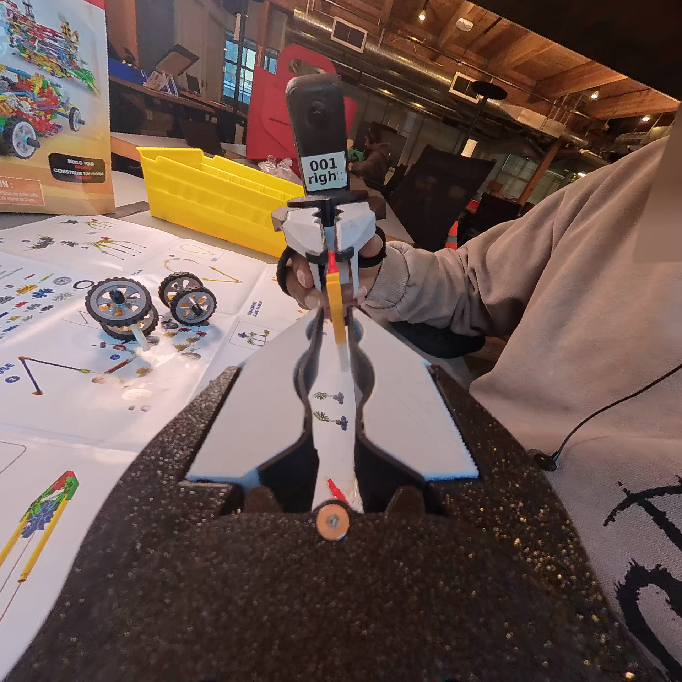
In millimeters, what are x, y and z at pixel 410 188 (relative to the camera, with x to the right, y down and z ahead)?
(330, -722, 1358)

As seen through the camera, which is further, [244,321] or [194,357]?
[244,321]

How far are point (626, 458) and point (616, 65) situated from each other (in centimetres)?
485.7

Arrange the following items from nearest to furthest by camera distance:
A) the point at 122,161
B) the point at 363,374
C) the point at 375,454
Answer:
the point at 375,454 → the point at 363,374 → the point at 122,161

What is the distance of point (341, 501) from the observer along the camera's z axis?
0.201 m

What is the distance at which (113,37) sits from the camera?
2815 mm

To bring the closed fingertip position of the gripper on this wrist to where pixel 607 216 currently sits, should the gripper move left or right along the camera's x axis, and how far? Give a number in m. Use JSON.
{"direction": "right", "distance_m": 0.247}

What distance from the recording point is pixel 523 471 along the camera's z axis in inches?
2.56

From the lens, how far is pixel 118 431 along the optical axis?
196 millimetres

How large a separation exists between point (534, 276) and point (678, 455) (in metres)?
0.242

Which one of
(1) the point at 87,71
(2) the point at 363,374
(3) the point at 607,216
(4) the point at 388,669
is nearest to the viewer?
(4) the point at 388,669

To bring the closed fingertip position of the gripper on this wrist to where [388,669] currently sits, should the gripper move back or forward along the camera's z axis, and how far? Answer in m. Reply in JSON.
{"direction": "back", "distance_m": 0.115}

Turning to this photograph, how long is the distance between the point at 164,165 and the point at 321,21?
6.626m

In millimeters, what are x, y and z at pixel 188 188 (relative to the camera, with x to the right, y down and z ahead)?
(-251, -251, 470)

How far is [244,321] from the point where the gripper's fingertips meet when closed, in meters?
0.224

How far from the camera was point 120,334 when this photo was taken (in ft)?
0.849

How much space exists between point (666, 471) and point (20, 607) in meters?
0.339

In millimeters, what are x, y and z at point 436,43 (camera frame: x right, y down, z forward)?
(1669, -5181, 4989)

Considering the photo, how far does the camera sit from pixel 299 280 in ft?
0.849

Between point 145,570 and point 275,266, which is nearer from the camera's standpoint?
point 145,570

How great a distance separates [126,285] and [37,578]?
20.3 centimetres

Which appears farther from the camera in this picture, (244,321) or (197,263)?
(197,263)

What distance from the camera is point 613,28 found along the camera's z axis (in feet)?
9.197

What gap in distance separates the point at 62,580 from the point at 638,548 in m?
0.311

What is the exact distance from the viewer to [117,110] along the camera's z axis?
249.5 centimetres

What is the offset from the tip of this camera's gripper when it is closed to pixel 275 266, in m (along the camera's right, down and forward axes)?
(-0.114, -0.113, 0.341)

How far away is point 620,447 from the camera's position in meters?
0.194
